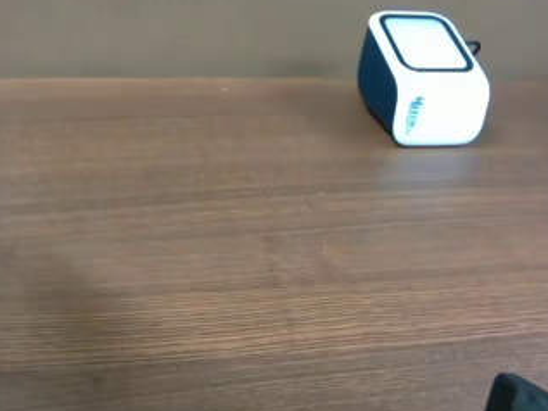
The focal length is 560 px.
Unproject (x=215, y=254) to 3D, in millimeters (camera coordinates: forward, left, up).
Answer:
(367, 39, -32)

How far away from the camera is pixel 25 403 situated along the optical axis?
0.256 meters

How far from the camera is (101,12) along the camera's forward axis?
56.0 cm

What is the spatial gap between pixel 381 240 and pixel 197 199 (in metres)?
0.134

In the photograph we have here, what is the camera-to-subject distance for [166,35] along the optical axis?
23.35 inches

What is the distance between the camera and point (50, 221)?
1.219ft

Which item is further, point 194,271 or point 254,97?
point 254,97

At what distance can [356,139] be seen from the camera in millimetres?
530

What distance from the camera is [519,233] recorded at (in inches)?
17.00

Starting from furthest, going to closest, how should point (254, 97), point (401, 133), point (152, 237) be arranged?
1. point (254, 97)
2. point (401, 133)
3. point (152, 237)

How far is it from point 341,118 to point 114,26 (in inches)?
9.96

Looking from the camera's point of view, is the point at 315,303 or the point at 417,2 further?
the point at 417,2

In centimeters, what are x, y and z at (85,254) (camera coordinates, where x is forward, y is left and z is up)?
(34.9, 12.1, -3.2)

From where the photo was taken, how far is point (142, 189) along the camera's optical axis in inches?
16.52

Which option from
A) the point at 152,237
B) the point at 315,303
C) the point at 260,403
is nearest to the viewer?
the point at 260,403

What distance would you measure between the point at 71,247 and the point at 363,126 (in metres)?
0.312

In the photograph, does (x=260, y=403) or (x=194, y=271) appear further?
(x=194, y=271)

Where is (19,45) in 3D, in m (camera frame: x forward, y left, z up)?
(0.555, 0.264, 0.167)

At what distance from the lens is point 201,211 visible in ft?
1.324

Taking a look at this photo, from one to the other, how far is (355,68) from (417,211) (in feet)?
0.950

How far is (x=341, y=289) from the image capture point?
0.356 metres

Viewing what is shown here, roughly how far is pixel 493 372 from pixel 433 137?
258 mm

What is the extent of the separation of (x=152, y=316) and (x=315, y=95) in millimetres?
355
